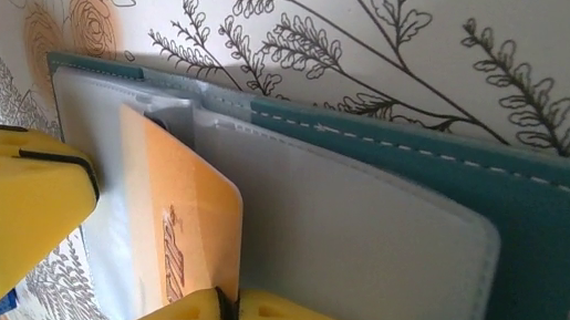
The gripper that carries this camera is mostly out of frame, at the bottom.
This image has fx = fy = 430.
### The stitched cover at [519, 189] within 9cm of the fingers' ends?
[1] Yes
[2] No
1

